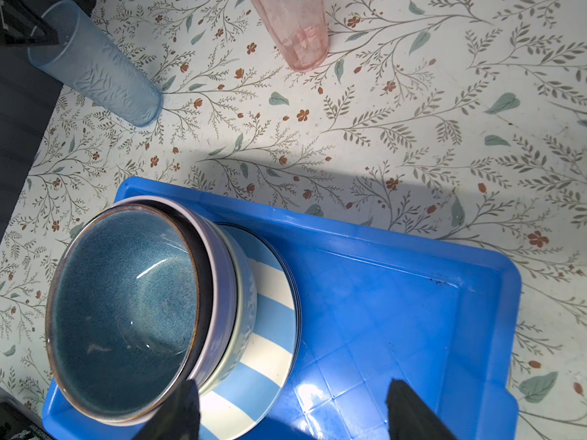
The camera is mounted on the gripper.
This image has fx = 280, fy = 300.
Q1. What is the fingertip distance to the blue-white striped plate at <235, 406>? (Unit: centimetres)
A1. Around 20.6 cm

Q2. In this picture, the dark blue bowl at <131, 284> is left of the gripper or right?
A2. Left

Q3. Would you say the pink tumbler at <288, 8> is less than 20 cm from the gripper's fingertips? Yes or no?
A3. No

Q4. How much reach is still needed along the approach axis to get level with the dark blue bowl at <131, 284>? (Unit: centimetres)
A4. Around 15.7 cm

